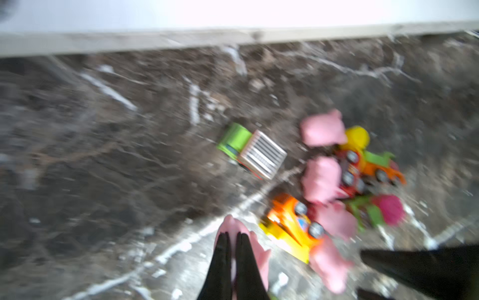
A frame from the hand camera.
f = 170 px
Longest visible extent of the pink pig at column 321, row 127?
I'd put the pink pig at column 321, row 127 at 1.7 inches.

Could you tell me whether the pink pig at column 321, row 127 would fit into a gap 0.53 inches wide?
no

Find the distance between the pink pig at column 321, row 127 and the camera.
6.7 inches, roughly.

